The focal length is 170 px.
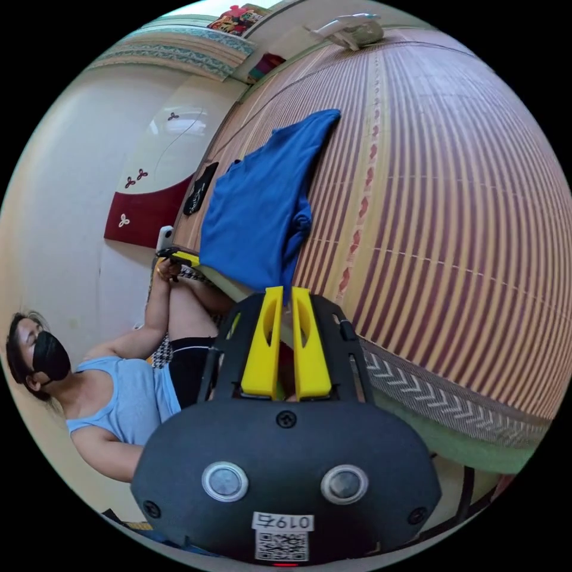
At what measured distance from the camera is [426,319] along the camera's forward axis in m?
0.13

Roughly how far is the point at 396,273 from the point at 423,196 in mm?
98

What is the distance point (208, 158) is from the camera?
129.1cm

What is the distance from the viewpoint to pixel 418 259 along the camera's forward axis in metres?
0.14

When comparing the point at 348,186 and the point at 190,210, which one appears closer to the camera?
the point at 348,186

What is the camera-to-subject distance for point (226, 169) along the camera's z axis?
2.256 feet

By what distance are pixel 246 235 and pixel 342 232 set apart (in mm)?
269

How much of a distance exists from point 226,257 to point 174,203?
4.748ft

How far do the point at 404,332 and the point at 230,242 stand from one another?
1.608ft

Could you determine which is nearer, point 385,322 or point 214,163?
point 385,322

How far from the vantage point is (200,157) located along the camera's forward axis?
4.164 ft

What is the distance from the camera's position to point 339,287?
21.5 cm

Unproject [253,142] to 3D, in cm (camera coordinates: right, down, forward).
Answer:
(-12.9, -59.5, 51.0)

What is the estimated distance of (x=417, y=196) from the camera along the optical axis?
5.43 inches

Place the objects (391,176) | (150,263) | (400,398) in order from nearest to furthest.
(400,398) < (391,176) < (150,263)

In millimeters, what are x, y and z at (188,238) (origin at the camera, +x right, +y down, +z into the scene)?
(-736, -397, 1109)

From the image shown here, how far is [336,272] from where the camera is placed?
220 millimetres

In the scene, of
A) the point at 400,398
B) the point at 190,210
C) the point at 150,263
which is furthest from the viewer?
the point at 150,263

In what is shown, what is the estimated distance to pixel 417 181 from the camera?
0.14 m

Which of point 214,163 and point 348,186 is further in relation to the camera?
point 214,163

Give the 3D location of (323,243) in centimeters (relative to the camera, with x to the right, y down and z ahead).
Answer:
(5.8, -7.0, 24.5)

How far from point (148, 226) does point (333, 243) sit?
1.83 meters
